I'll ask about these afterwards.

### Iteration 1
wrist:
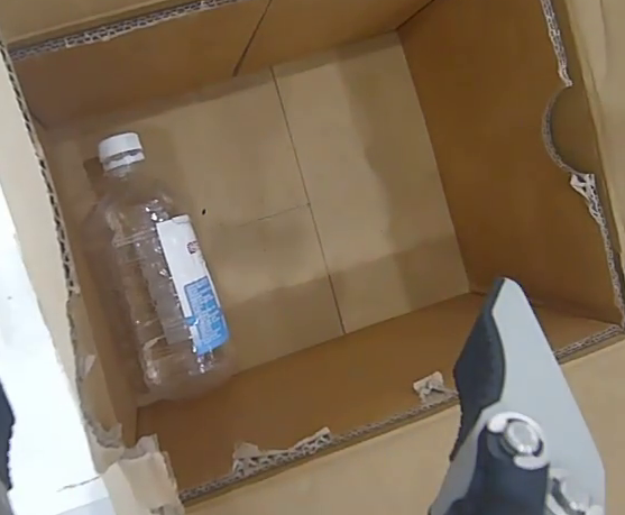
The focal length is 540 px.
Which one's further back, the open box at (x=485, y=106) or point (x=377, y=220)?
point (x=377, y=220)

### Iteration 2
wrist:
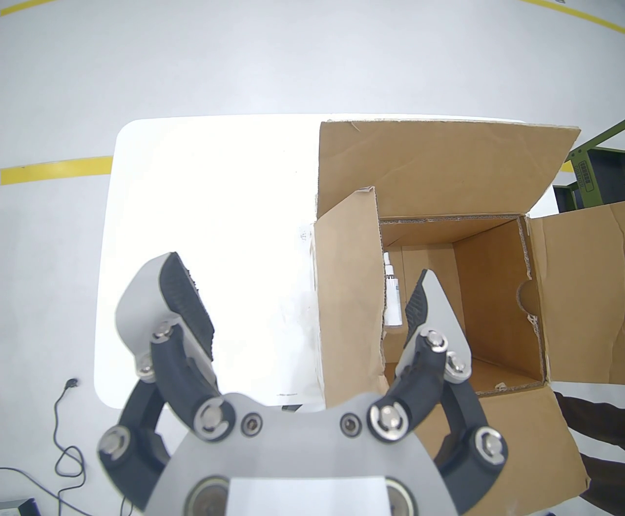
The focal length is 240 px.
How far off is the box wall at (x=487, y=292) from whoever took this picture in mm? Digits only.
389
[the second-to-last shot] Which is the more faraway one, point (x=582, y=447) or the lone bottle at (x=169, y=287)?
lone bottle at (x=169, y=287)
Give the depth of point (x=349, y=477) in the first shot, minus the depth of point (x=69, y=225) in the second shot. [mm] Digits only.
-188

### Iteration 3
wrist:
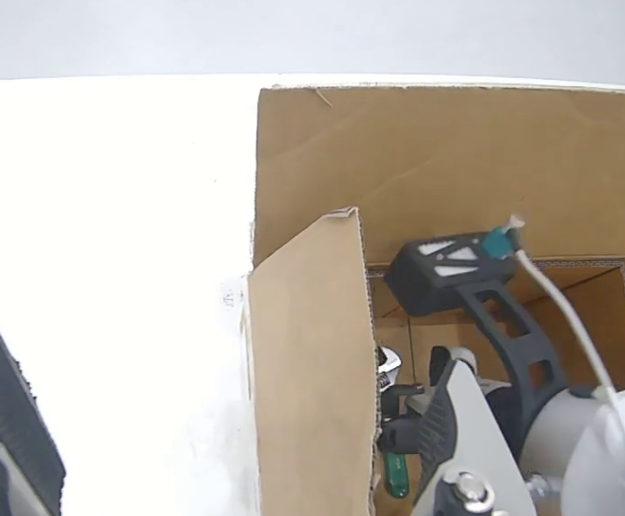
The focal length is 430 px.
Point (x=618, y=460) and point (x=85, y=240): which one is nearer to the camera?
point (x=618, y=460)
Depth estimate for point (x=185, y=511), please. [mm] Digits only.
378
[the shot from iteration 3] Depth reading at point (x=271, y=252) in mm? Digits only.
304

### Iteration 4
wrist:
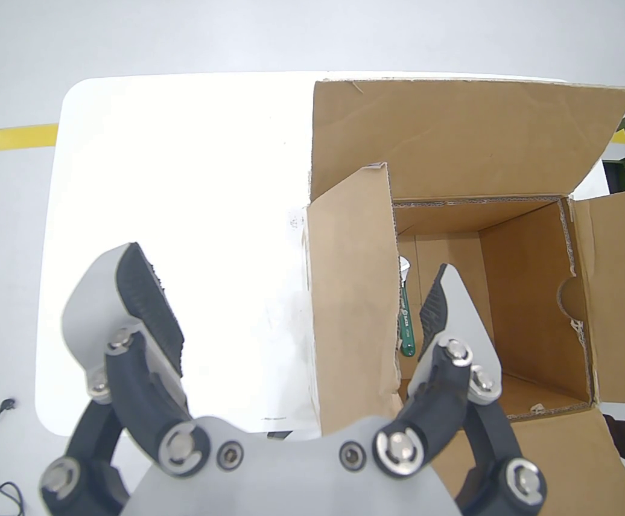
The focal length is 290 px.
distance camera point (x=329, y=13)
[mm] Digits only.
549
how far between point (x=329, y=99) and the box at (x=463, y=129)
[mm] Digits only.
127
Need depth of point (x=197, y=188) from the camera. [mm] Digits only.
462
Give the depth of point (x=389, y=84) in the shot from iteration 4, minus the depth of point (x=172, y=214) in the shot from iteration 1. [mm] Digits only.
-132

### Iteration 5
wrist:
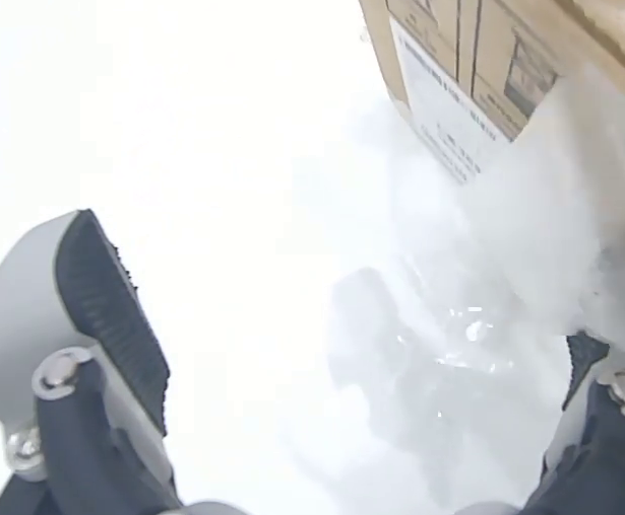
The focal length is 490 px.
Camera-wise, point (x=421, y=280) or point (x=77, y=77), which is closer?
point (x=421, y=280)
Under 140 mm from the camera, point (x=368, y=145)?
Nope.
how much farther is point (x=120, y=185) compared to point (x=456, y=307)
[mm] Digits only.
57

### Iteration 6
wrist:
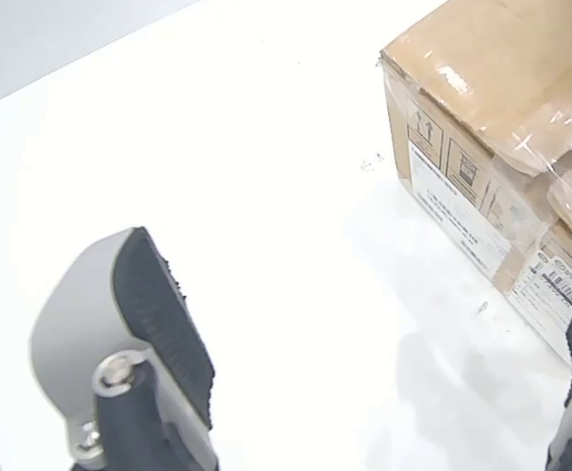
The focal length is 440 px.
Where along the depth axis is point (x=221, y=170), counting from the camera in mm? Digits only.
447
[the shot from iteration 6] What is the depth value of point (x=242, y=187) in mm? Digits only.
434
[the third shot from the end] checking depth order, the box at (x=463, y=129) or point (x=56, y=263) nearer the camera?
box at (x=463, y=129)
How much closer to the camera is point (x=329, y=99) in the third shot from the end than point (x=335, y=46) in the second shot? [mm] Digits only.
341
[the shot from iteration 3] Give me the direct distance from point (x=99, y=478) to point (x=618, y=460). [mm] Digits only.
408
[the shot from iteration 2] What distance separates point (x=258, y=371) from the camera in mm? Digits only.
429
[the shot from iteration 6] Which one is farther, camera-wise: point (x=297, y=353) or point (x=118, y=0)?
point (x=118, y=0)
